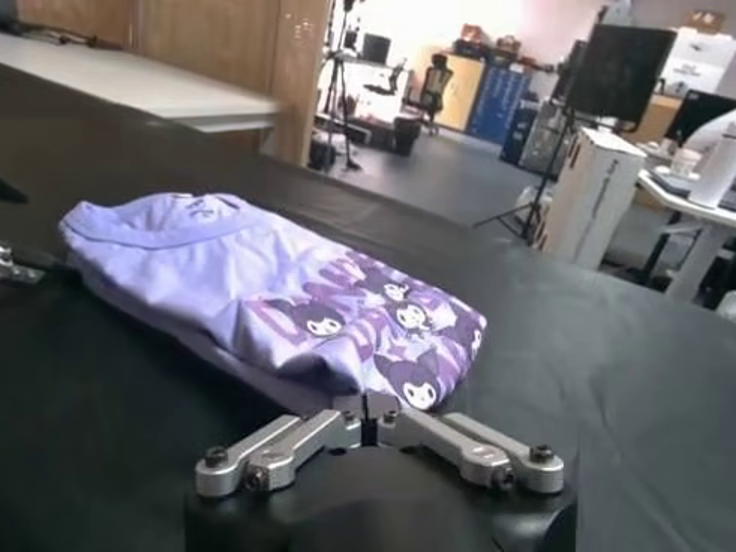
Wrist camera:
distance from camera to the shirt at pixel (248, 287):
31 cm
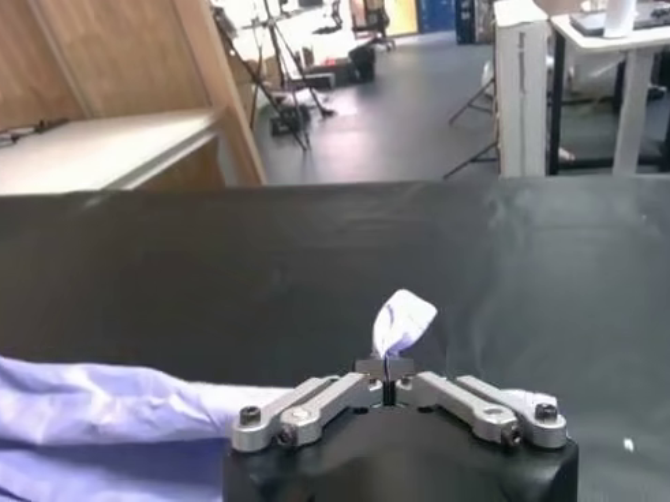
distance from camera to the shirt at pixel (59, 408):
33 cm
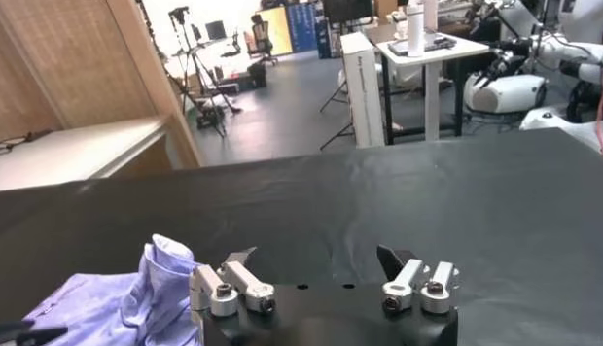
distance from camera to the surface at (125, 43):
146 cm
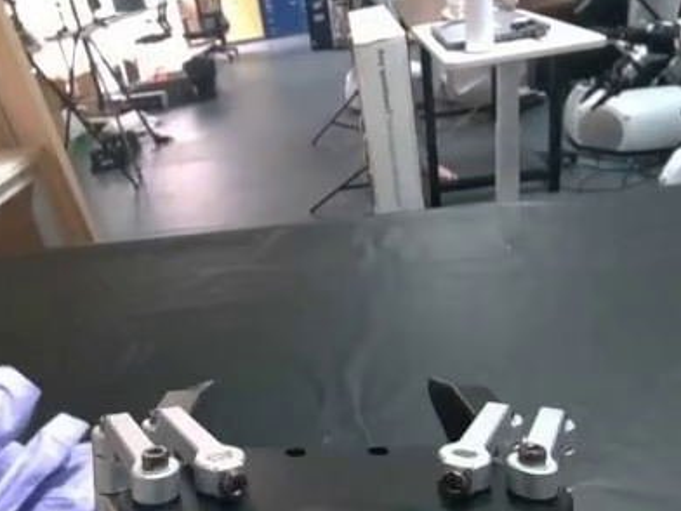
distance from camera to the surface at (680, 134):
257 cm
